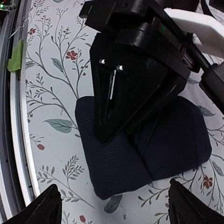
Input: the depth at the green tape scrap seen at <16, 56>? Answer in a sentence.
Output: Relative to the camera, the green tape scrap seen at <16, 56> sits at a depth of 0.208 m.
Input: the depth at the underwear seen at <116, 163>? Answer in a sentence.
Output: Relative to the camera, the underwear seen at <116, 163> sits at a depth of 0.117 m.
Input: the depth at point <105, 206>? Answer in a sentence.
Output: Relative to the camera, point <105, 206> sits at a depth of 0.141 m.
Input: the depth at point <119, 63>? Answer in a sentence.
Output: Relative to the camera, point <119, 63> sits at a depth of 0.104 m.
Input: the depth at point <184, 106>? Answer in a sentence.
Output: Relative to the camera, point <184, 106> sits at a depth of 0.155 m.
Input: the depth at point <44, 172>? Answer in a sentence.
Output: Relative to the camera, point <44, 172> sits at a depth of 0.149 m.
